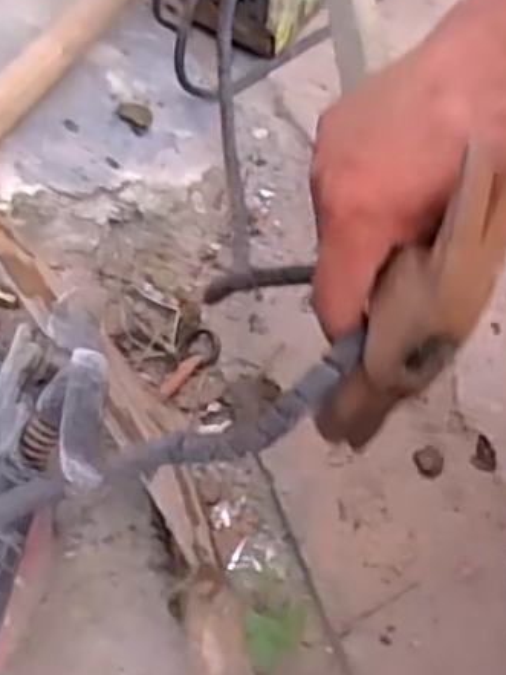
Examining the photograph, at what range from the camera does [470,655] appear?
57.0cm

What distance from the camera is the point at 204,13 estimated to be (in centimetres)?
87.1

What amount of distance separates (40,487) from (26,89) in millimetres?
458

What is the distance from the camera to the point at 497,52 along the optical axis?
0.32 m

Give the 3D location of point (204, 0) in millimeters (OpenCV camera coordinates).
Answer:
(-47, -326, 858)

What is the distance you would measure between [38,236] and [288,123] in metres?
0.26

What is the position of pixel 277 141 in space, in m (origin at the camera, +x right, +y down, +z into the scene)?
(0.023, -0.180, 0.815)

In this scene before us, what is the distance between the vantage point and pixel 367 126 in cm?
33.9

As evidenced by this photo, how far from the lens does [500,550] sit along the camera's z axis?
607 mm

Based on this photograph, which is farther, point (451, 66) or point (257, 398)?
point (257, 398)

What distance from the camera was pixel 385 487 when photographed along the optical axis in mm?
632

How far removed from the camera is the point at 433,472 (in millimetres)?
638

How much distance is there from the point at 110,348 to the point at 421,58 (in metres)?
0.43

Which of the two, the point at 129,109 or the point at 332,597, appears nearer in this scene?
the point at 332,597

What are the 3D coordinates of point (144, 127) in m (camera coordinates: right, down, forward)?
(-0.096, -0.186, 0.786)

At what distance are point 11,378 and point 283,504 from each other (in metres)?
0.26

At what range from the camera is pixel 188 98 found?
2.697ft

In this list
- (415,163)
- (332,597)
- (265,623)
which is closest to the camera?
(415,163)

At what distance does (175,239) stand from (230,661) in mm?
378

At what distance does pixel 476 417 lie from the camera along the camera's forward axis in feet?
2.14

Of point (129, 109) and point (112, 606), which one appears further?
point (129, 109)

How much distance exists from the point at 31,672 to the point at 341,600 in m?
0.20

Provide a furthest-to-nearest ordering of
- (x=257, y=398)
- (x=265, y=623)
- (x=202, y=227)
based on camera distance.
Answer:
1. (x=202, y=227)
2. (x=257, y=398)
3. (x=265, y=623)
